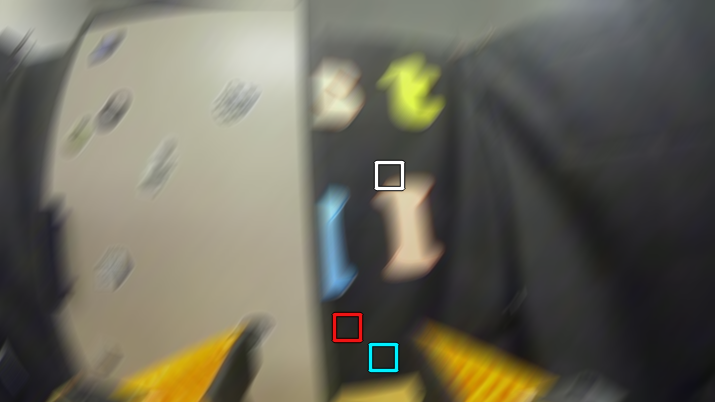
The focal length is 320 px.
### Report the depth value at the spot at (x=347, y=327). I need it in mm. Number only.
1060

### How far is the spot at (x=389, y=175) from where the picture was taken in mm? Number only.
1104

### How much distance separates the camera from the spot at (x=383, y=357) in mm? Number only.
1012

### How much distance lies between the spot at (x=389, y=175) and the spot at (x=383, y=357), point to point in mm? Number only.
757

